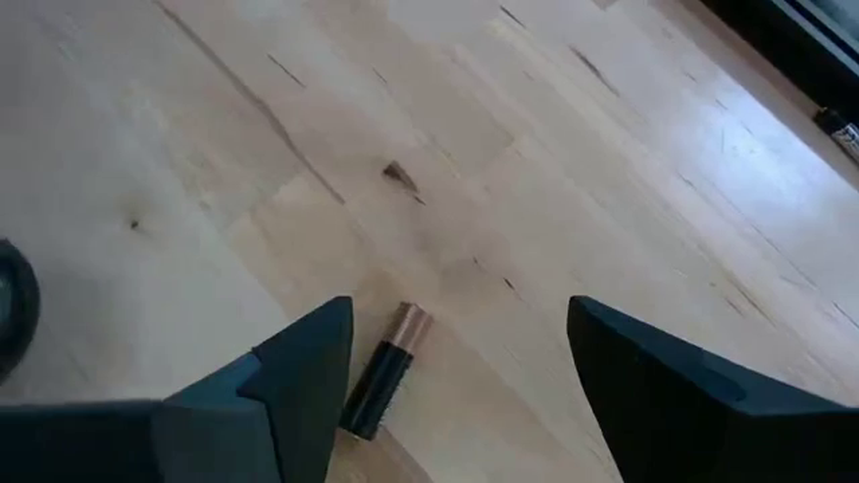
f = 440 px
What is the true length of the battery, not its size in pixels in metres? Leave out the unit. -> 0.05
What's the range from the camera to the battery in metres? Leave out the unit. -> 0.16
